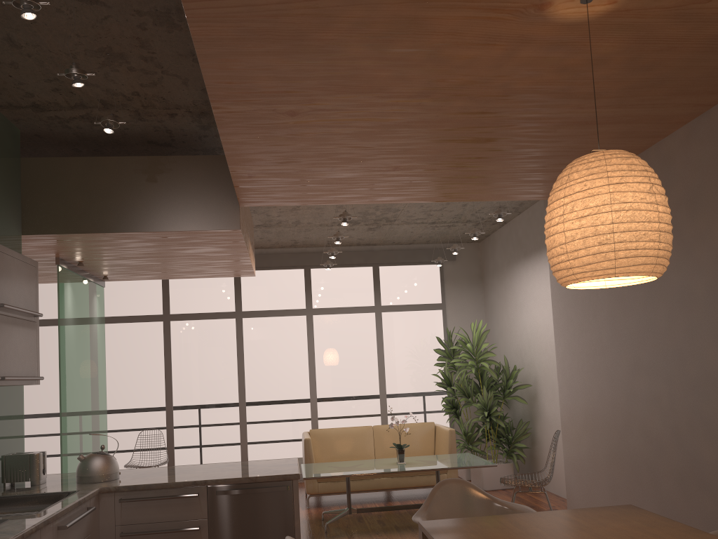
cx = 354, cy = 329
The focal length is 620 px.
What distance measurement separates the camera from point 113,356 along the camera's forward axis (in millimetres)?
8727

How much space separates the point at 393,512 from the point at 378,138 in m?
4.39

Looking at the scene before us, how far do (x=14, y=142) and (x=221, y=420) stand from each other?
515 centimetres

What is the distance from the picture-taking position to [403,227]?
821cm

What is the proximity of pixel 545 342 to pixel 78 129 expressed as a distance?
5.28 metres

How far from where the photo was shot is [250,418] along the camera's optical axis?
29.1ft

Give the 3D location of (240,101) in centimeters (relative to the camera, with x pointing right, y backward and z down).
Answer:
(-53, -290, -107)

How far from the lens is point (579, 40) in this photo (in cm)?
251

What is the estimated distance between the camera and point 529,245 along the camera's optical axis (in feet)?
24.8

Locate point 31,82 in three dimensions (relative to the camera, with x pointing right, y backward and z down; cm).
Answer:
(-200, -383, -153)

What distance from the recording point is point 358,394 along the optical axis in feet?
29.7

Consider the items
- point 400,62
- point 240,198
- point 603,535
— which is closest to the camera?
point 603,535

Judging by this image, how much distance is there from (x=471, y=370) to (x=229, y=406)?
354 centimetres

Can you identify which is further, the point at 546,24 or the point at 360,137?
the point at 360,137

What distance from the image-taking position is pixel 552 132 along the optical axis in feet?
11.4

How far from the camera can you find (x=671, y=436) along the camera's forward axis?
374 cm

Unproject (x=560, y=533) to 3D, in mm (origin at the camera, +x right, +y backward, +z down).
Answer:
(828, -2487, 819)

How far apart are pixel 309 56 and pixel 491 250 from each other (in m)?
6.74

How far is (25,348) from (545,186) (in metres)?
3.62

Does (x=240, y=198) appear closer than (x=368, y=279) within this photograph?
Yes

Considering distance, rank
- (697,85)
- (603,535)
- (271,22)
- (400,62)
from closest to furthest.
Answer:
(271,22) → (603,535) → (400,62) → (697,85)

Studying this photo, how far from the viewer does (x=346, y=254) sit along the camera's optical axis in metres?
9.15

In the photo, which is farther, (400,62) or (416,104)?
(416,104)
